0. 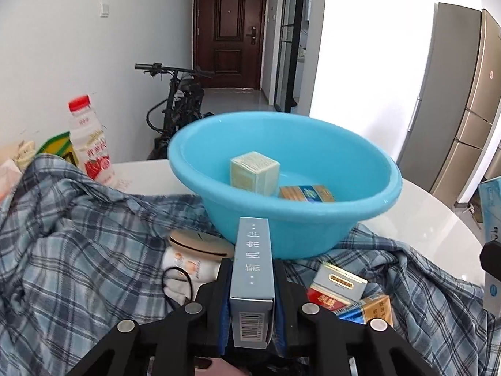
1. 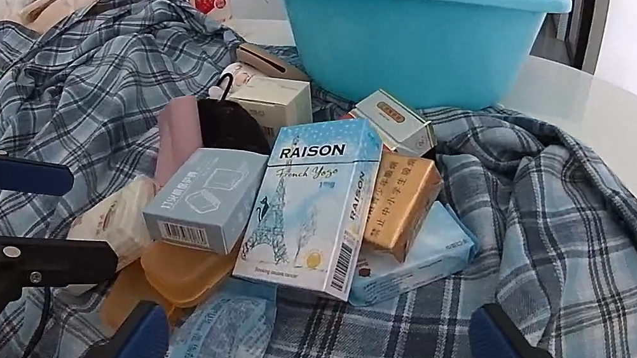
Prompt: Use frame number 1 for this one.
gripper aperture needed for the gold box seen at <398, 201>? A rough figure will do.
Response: Approximately 3 centimetres.

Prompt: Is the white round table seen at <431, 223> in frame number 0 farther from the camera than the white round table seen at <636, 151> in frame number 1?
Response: Yes.

